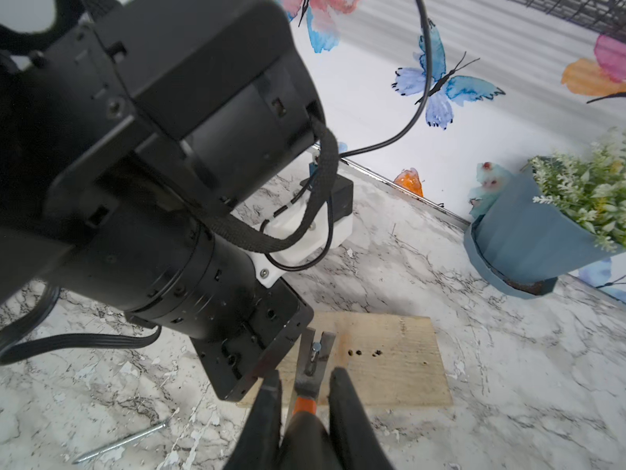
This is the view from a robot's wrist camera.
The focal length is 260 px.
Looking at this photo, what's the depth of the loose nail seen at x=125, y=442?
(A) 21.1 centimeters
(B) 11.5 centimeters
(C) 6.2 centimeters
A
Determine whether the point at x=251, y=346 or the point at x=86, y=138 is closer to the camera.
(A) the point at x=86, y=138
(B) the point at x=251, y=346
A
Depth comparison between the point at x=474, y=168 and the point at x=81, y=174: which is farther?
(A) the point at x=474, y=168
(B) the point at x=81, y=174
A
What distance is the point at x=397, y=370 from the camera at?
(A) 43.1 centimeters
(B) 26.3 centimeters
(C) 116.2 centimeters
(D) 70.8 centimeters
B
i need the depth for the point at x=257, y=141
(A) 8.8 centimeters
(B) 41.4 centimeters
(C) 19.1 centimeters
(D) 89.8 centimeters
A
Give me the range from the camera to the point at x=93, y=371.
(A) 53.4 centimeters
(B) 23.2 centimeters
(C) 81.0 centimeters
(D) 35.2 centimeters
B
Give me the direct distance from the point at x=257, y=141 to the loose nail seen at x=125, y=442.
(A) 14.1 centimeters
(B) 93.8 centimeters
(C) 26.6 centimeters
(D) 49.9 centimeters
C
